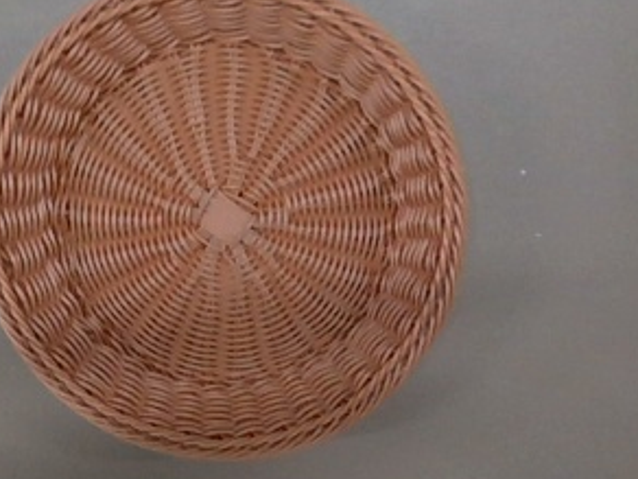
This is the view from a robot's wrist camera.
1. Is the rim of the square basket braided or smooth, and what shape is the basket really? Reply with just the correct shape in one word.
Round
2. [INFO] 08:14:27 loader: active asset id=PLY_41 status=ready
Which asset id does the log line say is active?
It's PLY_41
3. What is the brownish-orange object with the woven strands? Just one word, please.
Basket
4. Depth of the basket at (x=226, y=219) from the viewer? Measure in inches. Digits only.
21.5
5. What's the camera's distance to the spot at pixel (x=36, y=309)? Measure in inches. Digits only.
20.4
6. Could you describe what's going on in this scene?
A round, brownish-orange woven basket sits on a plain grey surface, seen from above. It is empty, with strands radiating out from a small square at its center to a braided rim. The rest of the surface is bare apart from a couple of tiny bright specks.
